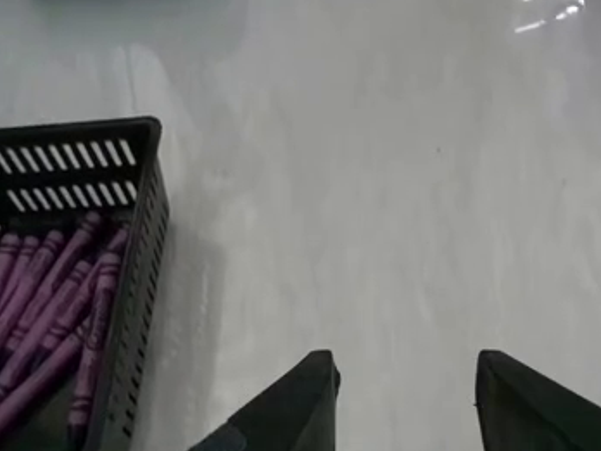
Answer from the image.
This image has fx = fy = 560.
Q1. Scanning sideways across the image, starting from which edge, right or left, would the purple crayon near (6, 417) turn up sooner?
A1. left

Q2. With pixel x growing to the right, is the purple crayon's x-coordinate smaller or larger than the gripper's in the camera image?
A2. smaller

